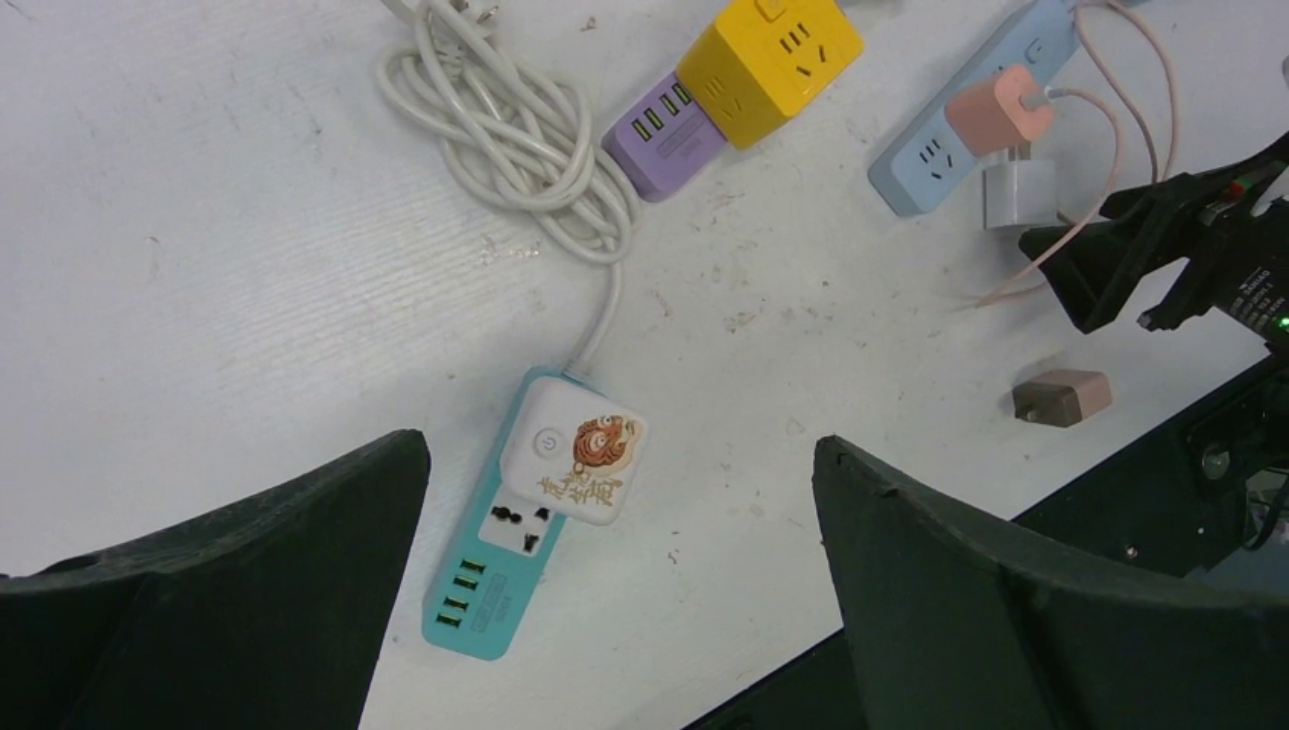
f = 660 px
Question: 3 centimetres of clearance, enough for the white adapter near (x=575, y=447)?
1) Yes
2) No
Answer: 2)

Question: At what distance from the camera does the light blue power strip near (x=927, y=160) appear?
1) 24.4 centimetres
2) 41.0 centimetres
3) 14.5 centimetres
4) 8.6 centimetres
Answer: 2)

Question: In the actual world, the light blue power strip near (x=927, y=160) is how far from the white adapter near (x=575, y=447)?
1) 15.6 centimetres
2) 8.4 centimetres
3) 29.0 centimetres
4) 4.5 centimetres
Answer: 3)

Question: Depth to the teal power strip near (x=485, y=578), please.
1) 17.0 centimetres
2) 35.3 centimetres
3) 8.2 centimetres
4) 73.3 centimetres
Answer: 2)

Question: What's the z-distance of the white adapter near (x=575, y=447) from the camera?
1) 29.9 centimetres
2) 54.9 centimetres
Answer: 1)

